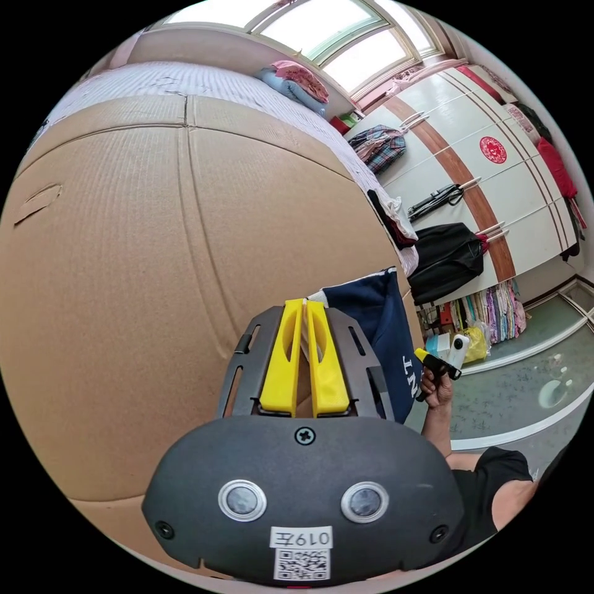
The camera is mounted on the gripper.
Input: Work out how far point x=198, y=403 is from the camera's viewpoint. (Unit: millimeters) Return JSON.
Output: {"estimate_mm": 140}
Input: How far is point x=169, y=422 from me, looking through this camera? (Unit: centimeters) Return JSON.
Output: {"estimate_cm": 11.5}
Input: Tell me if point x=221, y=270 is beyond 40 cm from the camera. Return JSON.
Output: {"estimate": false}
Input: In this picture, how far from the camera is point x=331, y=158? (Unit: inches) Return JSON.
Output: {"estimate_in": 27.4}
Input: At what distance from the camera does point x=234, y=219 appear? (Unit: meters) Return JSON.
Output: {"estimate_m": 0.234}
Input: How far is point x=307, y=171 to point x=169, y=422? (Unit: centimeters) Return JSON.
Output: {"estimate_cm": 63.8}
